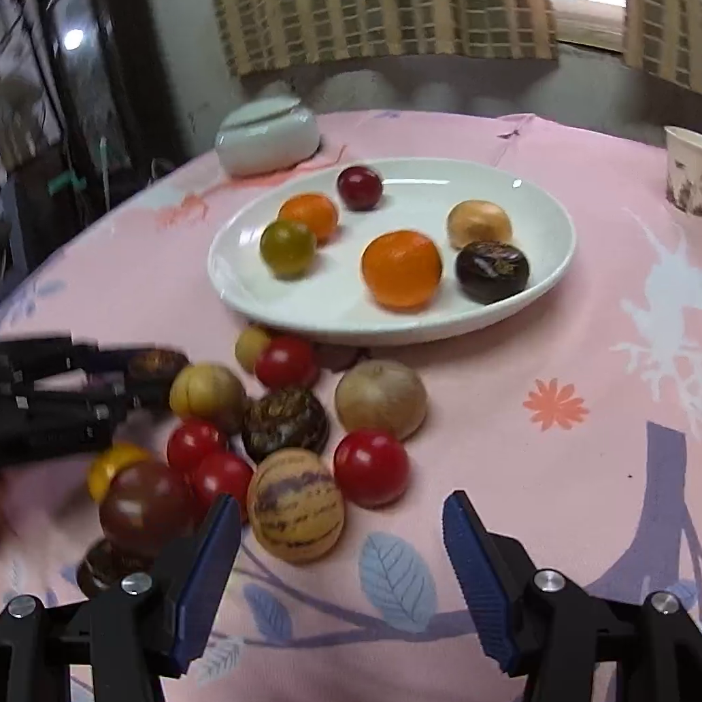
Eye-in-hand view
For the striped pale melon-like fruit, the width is 36 mm.
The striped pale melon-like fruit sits 139 mm from the camera.
